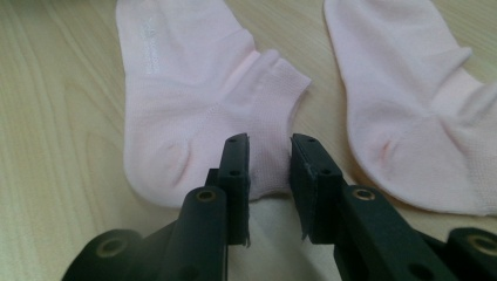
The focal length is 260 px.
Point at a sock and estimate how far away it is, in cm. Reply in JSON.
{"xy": [212, 90], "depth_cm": 12.9}
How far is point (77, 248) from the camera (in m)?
0.10
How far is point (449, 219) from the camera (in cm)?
10.7
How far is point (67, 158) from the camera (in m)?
0.12
